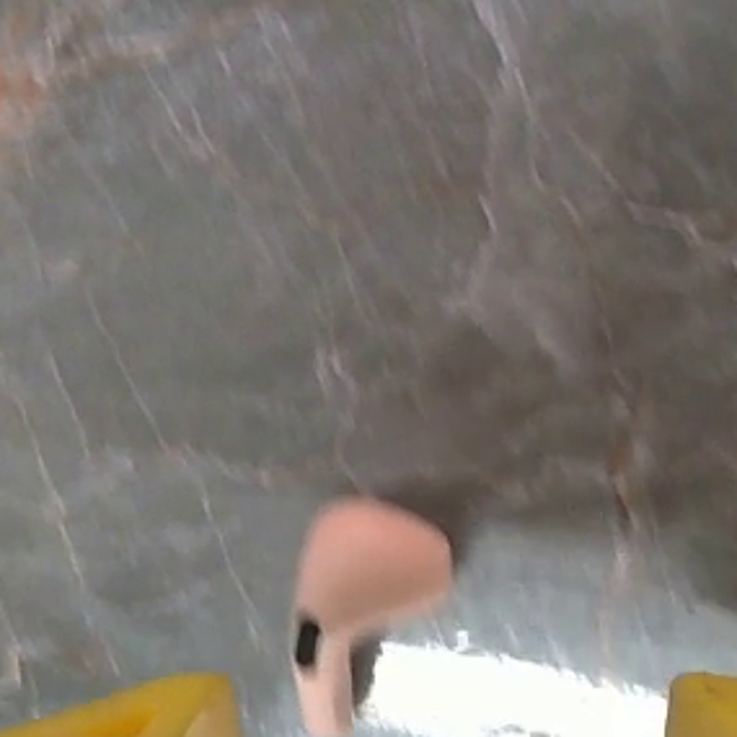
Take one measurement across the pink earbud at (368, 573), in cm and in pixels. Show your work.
True span ~ 2.2 cm
Opposite edges: (295, 677), (411, 512)
Span in the image = sqrt((411 - 295)**2 + (677 - 512)**2) = 202 px
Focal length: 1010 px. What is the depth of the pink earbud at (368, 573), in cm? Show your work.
Depth = focal length * true span / span in the image = 1010 * 2.2 / 202 = 11.0 cm
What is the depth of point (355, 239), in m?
0.111
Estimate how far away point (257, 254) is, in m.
0.114
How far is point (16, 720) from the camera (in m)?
0.138
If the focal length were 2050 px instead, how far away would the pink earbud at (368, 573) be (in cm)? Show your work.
Depth = focal length * true span / span in the image = 2050 * 2.2 / 202 = 22.3 cm
